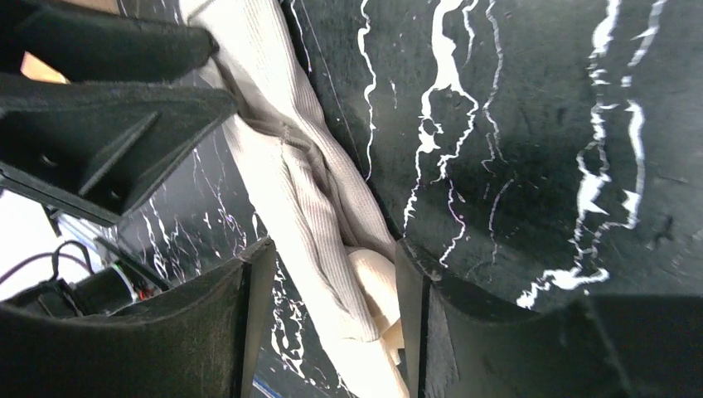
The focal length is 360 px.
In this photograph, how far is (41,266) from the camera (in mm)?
658

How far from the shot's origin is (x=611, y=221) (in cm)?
12.9

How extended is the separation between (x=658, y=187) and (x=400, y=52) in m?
0.10

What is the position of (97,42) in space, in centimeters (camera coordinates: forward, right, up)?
(18.3, -13.1, 8.2)

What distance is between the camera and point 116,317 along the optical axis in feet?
0.21

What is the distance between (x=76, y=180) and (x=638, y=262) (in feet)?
0.75

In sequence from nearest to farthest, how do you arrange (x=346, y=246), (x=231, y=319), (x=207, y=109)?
1. (x=231, y=319)
2. (x=207, y=109)
3. (x=346, y=246)

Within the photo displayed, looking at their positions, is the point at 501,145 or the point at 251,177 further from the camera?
the point at 251,177

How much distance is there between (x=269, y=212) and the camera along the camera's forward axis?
192 mm

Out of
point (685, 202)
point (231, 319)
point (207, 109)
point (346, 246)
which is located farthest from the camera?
point (346, 246)

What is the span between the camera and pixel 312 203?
0.18m

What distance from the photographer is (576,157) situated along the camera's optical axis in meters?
0.13

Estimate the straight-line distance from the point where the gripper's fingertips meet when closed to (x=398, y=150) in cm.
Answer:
5.6

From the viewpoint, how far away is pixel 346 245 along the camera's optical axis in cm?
19.9

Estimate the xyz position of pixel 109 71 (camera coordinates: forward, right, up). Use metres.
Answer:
(0.195, -0.133, 0.072)

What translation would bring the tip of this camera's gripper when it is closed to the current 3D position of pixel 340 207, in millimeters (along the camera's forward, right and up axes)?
(45, 1, 15)

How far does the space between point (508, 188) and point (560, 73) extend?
1.84 inches

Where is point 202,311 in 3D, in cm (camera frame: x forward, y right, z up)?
(7.6, -3.2, -2.3)

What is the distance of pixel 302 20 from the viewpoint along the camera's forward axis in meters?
0.17

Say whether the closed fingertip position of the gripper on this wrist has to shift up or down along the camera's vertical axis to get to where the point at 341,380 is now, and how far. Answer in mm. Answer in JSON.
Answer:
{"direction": "down", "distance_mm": 125}

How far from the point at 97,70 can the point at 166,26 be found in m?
0.04

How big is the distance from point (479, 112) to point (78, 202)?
174 millimetres

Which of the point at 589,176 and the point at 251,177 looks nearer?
the point at 589,176

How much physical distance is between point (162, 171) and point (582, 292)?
0.20 m

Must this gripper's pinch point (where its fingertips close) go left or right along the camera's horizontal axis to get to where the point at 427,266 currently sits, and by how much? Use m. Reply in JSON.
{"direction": "right", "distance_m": 0.030}

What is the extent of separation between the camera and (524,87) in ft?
0.42

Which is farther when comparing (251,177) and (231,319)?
(251,177)
